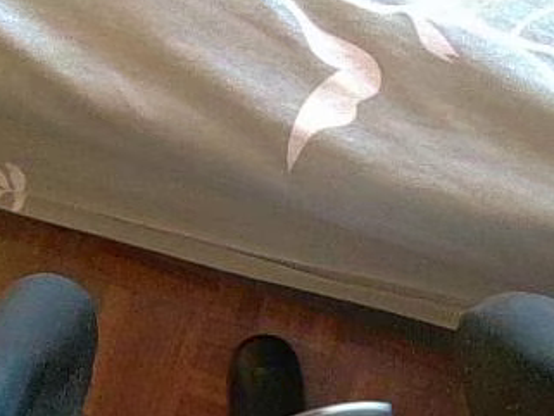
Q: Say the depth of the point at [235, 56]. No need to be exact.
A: From the viewpoint of this photo, the point at [235, 56] is 26 centimeters away.
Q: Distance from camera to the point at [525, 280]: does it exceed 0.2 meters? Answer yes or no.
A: Yes.
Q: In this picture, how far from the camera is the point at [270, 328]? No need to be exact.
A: The camera sees the point at [270, 328] at a depth of 66 centimeters.
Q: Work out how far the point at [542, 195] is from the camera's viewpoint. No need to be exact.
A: The z-distance from the camera to the point at [542, 195] is 27 centimeters.
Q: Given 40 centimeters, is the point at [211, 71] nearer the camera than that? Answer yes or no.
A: Yes.
